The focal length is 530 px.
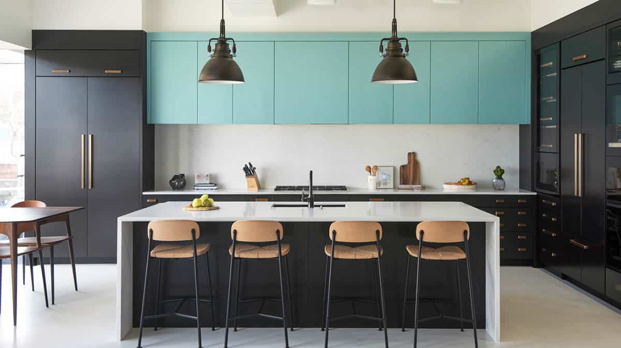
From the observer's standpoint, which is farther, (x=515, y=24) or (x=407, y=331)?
(x=515, y=24)

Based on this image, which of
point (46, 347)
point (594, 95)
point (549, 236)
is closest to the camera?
point (46, 347)

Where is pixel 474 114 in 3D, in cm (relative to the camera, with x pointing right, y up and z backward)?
(200, 73, -641)

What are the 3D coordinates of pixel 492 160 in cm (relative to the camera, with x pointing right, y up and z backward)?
(237, 18, -683)

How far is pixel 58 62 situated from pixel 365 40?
12.0 ft

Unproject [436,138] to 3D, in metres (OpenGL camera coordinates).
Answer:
(1.64, 0.46, -6.84)

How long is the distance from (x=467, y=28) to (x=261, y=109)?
2788 mm

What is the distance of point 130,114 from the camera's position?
631cm

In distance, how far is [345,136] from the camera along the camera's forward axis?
22.5 feet

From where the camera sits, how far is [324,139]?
6.86 m

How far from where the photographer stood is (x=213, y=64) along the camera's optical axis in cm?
407

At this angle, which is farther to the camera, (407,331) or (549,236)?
(549,236)

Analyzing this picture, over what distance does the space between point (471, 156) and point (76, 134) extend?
4936 millimetres

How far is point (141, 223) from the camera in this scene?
13.8ft

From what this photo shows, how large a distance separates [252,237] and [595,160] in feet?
10.9

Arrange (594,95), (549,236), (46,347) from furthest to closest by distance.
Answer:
1. (549,236)
2. (594,95)
3. (46,347)

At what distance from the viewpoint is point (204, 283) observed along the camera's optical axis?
421 cm

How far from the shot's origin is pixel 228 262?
420 cm

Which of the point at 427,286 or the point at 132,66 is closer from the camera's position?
the point at 427,286

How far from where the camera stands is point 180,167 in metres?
6.87

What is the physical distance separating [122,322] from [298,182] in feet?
10.9

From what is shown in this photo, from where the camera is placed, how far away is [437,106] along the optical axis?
21.0 ft

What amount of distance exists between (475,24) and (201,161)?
3.91 meters
